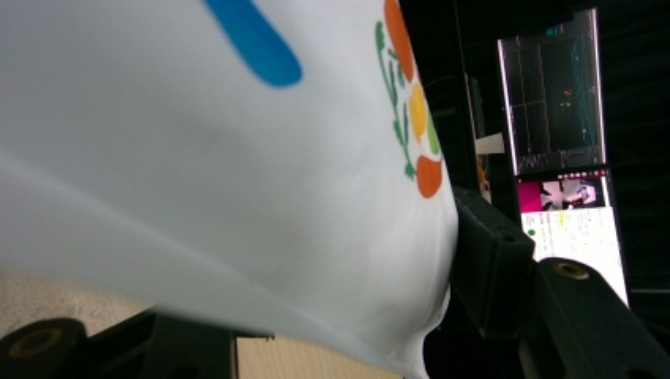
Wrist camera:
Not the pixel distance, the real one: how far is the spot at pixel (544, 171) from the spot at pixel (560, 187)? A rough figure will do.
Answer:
0.1 metres
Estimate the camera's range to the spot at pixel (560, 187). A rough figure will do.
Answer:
1.6 metres
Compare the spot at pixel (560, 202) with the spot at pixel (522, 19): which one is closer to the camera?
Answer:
the spot at pixel (522, 19)
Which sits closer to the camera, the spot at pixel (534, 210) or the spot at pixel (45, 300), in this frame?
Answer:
the spot at pixel (45, 300)
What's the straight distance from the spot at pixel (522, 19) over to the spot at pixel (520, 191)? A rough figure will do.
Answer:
0.8 metres
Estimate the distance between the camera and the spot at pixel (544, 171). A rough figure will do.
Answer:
1.6 metres
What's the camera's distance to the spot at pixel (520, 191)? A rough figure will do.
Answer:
1.7 metres
